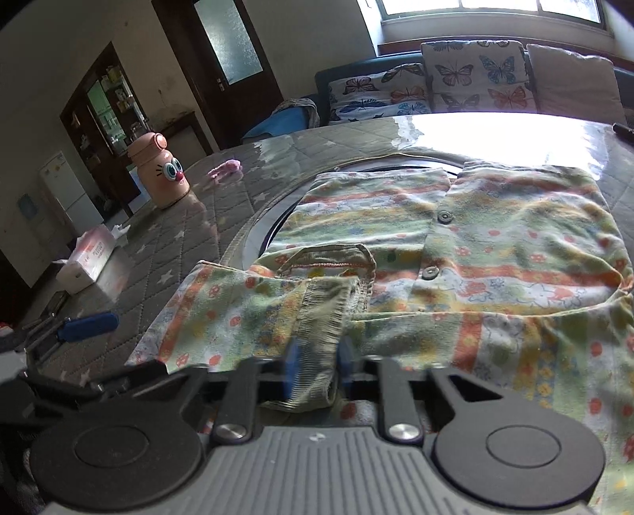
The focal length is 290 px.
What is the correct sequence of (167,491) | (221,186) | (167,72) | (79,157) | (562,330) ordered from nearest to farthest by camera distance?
(167,491) < (562,330) < (221,186) < (167,72) < (79,157)

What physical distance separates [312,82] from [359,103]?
54.7cm

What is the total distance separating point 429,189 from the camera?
27.6 centimetres

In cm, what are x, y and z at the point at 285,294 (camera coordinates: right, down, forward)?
(-2.3, 1.4, 20.8)

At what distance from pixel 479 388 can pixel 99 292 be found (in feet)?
1.587

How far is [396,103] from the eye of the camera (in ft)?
4.497

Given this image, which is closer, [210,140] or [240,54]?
[240,54]

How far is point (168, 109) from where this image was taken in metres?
2.274

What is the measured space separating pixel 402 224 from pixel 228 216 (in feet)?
0.771

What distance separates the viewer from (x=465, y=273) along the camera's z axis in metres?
0.185

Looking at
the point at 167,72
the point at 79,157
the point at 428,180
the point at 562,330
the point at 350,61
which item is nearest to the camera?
the point at 562,330

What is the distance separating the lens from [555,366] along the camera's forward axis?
0.356 ft

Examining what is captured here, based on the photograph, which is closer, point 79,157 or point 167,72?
point 167,72

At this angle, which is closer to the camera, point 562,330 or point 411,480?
point 411,480

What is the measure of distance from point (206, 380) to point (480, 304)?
0.156 metres

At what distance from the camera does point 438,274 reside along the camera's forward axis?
7.47 inches

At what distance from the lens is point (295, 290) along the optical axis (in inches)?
8.21

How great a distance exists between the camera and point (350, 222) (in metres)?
0.276

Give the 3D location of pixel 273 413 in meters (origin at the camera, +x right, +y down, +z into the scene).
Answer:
(-0.022, 0.069, 0.133)

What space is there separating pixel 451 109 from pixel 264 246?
1.521 metres

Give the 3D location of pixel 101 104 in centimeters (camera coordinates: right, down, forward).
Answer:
(-307.9, -241.8, 280.5)

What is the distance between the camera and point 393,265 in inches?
8.48

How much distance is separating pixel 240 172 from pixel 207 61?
2522mm
